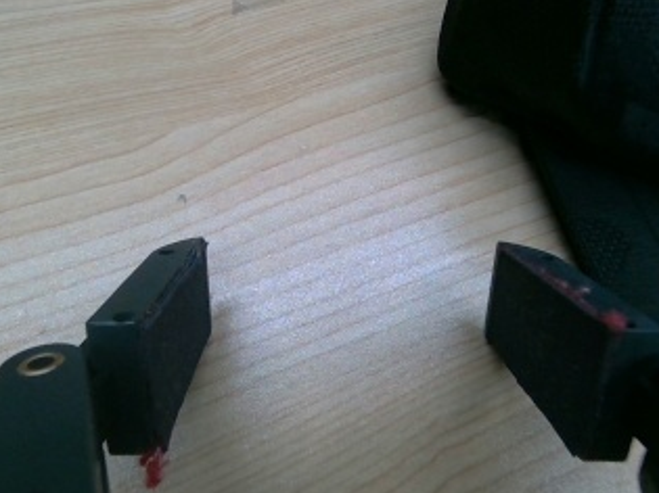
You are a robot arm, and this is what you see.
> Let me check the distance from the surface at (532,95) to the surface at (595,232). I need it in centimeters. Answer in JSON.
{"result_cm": 4.2}
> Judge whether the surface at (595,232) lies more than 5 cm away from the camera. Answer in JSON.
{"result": true}
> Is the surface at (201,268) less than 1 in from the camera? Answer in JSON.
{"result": false}
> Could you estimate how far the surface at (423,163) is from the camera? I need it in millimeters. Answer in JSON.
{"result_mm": 136}
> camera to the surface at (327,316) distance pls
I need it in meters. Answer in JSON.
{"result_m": 0.113}
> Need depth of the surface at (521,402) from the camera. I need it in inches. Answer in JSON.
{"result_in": 4.1}
